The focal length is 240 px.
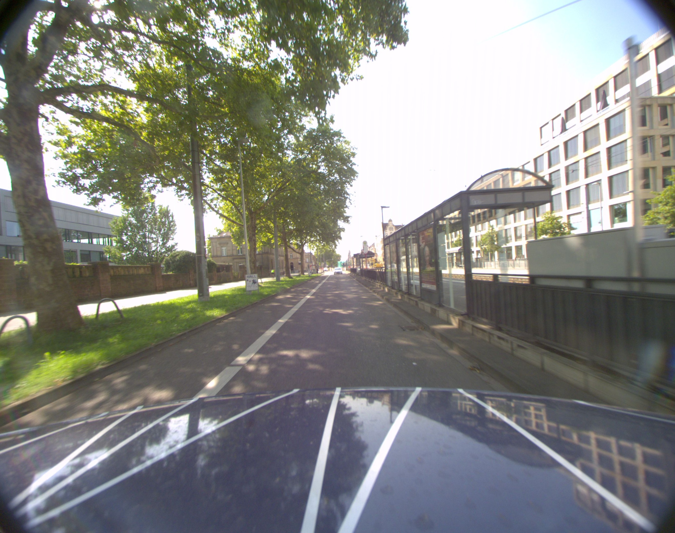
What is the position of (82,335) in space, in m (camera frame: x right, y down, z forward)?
(-6.25, 1.62, 5.78)

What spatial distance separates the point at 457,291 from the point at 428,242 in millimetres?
3973

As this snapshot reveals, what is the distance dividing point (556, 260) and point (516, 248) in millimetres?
55425

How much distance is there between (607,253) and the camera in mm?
2251

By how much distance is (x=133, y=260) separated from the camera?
1327 inches

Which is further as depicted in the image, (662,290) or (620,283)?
(620,283)

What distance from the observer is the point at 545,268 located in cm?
295

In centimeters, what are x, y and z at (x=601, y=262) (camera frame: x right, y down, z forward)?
(255, -7, 230)

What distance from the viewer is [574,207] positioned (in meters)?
35.5

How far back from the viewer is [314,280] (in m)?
30.0

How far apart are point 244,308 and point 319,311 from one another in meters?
3.08

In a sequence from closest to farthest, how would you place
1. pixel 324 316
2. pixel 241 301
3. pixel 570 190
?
pixel 324 316
pixel 241 301
pixel 570 190

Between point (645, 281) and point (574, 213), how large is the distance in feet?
156

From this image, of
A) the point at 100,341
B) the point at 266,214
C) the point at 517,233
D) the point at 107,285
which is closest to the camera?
the point at 100,341

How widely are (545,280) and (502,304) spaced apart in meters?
0.90

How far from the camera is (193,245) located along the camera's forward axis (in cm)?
1177

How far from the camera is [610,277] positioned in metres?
2.22

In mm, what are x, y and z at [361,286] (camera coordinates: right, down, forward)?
(1782, 1376, 18680)

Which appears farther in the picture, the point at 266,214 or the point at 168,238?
the point at 168,238

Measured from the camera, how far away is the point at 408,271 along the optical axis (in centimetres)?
875

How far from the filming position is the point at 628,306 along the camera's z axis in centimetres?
211

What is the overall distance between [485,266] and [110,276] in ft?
117

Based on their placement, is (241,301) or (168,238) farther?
(168,238)
